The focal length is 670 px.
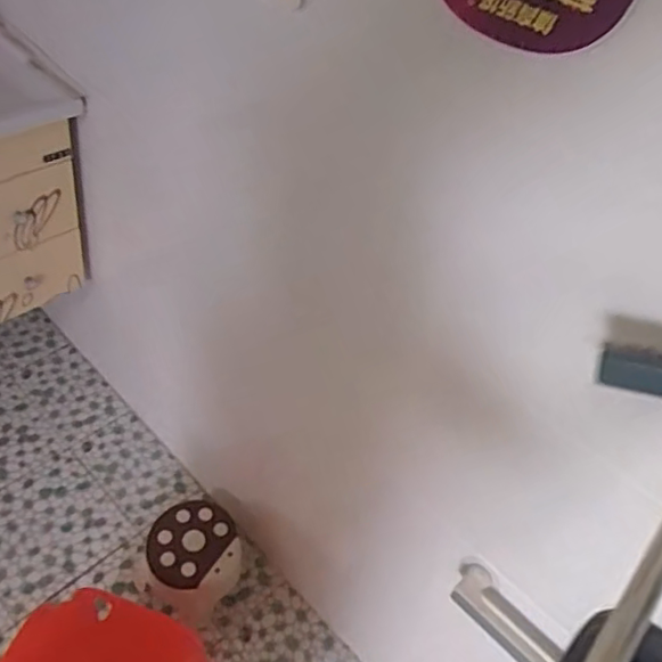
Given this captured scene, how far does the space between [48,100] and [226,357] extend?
766 millimetres

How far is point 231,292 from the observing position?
166.3 cm

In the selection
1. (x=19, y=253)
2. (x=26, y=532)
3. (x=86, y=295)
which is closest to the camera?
(x=19, y=253)

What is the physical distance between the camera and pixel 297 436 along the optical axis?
166.3cm

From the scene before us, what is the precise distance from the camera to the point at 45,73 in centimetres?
127.3

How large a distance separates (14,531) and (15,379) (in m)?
0.464

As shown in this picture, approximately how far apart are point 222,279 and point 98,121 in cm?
47.8

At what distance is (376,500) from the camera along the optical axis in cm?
154.7

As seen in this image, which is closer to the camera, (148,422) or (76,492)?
(76,492)

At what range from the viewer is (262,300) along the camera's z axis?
5.368 ft

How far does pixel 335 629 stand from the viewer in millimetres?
1498

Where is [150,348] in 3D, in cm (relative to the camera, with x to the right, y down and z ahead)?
(-48.9, 4.6, 178.7)

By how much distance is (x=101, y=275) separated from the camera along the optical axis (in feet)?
5.648

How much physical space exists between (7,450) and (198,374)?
1.700 feet

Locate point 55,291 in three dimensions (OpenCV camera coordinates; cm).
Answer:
(-63.1, -9.1, 148.5)

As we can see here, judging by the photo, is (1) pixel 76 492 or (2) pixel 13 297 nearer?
(2) pixel 13 297

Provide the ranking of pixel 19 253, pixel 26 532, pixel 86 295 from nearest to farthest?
pixel 19 253
pixel 26 532
pixel 86 295

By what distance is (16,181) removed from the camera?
1.245 m

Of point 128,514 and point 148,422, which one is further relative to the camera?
point 148,422

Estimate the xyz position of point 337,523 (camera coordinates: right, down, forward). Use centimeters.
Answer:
(1.3, 44.1, 157.5)

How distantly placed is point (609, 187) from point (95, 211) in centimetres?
114.4

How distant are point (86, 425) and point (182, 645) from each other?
0.891 meters

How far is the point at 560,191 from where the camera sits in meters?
1.177
